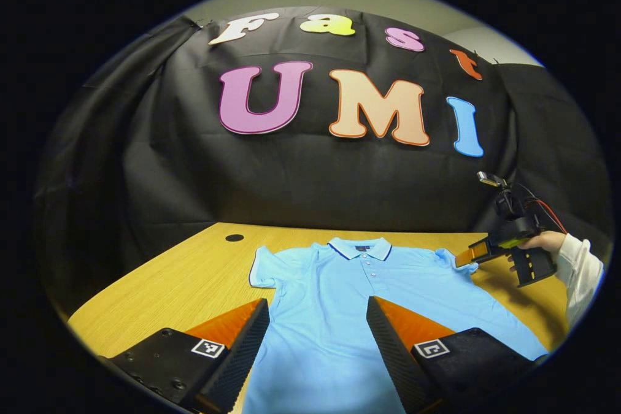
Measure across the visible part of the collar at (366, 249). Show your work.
Physical size ≈ 14.4 cm
Edge pixels: (334, 249), (391, 249)
Size in pixels = 391 - 334 = 57 px
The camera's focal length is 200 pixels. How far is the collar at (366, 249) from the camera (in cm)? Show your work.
Distance = focal length × physical size / size in pixels = 200 × 14.4 / 57 = 50.5 cm
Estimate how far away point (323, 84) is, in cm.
47.2
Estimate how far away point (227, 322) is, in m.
0.096
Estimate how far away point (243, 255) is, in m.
0.429
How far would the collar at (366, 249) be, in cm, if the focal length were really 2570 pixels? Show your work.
Distance = focal length × physical size / size in pixels = 2570 × 14.4 / 57 = 649.3 cm
